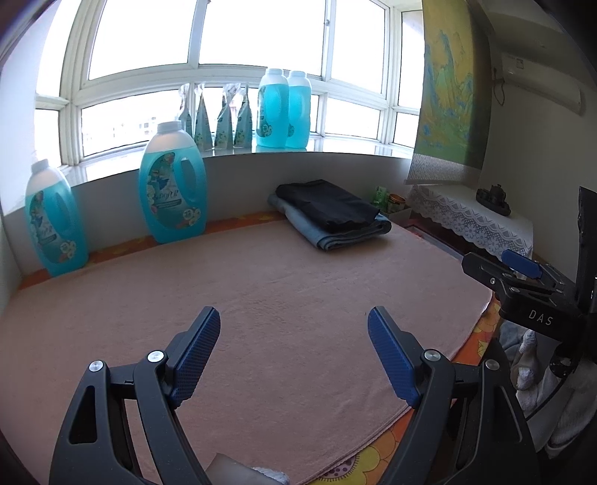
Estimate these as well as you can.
<question>Depth estimate for pixel 221,237, please.</question>
<answer>Approximately 53.0 centimetres.</answer>
<question>From where the camera sits, does pixel 328,243 lie nearer than pixel 486,182?</question>
<answer>Yes.</answer>
<question>Is pixel 175,345 nearer the camera than pixel 316,182, or is it the reverse?</question>
<answer>Pixel 175,345.</answer>
<question>what is distance of pixel 388,266 to the camera</question>
<answer>Approximately 47.6 centimetres.</answer>
<question>What depth would a depth sensor at the camera report for pixel 231,213?</question>
<answer>Approximately 63.3 centimetres.</answer>
<question>dist pixel 316,182 to pixel 231,213?</question>
<answer>Approximately 28.1 centimetres.</answer>
<question>Give an estimate of the distance between pixel 175,345 and pixel 486,182.</question>
<answer>Approximately 245.7 centimetres.</answer>
<question>Give the 3D distance separating pixel 328,243 and pixel 221,237.</question>
<answer>Approximately 25.1 centimetres.</answer>
